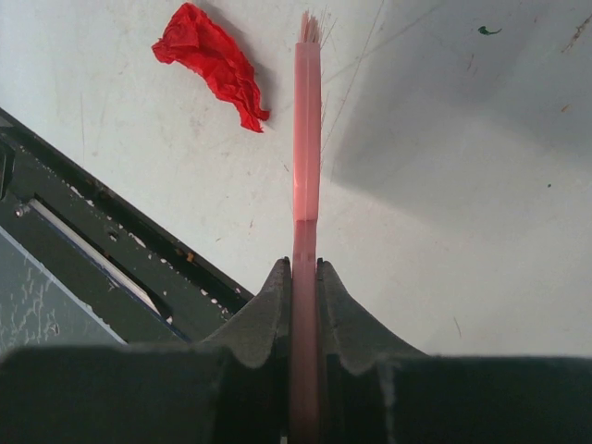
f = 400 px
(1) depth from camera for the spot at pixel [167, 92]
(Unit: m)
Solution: The depth is 0.350 m.
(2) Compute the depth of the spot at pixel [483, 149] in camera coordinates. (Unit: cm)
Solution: Its depth is about 24.3 cm.
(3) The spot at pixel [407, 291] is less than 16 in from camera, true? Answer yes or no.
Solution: yes
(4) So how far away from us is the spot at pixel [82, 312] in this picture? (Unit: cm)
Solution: Estimated at 46.5 cm.
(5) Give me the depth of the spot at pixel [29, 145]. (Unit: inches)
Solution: Approximately 18.4 in.
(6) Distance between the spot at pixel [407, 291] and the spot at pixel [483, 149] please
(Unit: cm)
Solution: Estimated: 11.0 cm.
